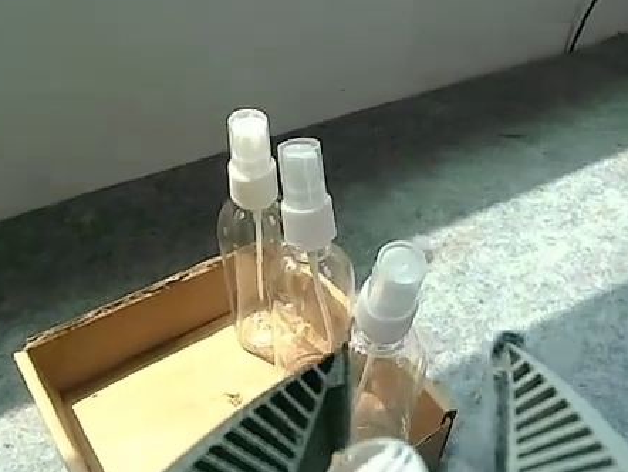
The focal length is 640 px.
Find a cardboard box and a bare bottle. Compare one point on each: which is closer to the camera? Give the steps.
Cardboard box: at (130, 383), depth ~ 34.7 cm
Bare bottle: at (388, 354), depth ~ 25.1 cm
Compare the depths: 25.1 < 34.7
Closer to the camera: bare bottle
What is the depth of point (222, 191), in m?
0.473
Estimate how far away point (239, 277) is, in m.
0.336
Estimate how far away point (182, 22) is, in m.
0.427
